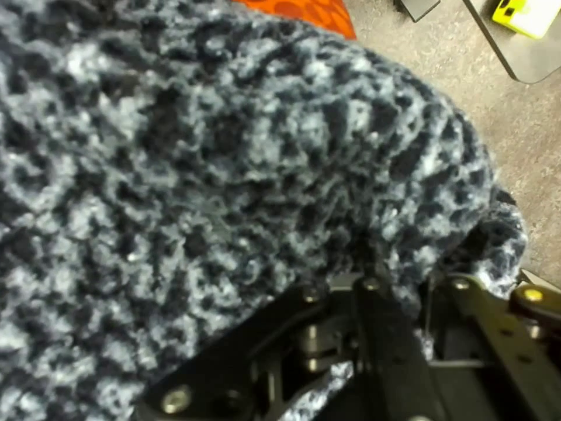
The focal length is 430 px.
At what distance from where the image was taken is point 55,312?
0.436 feet

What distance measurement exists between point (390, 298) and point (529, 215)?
52.62 inches

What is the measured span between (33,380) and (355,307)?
0.333ft

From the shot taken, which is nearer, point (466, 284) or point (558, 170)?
point (466, 284)

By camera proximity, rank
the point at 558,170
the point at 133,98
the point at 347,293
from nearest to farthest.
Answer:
the point at 133,98, the point at 347,293, the point at 558,170

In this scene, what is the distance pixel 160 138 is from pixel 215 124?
0.57 inches

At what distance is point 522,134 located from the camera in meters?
1.151

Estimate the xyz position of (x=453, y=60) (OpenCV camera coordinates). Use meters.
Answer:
(0.451, -0.390, 1.088)

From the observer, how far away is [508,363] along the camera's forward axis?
0.084 m

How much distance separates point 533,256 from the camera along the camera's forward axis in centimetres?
129.2

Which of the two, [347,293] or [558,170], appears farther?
[558,170]

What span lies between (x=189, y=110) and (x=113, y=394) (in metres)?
0.093

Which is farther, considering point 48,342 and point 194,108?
point 48,342

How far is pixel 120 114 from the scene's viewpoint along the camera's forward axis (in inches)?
4.26

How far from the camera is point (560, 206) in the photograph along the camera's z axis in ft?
4.009

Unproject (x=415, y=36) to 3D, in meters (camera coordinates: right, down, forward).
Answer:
(0.345, -0.443, 1.071)

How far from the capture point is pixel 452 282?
125mm

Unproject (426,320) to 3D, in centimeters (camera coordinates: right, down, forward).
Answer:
(4.8, 3.6, 13.9)

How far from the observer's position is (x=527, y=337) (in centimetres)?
9.3

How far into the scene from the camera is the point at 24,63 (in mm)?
108

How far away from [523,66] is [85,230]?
0.378 metres

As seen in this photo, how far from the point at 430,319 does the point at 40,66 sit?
130 millimetres

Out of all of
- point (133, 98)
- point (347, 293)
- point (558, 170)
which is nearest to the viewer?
point (133, 98)
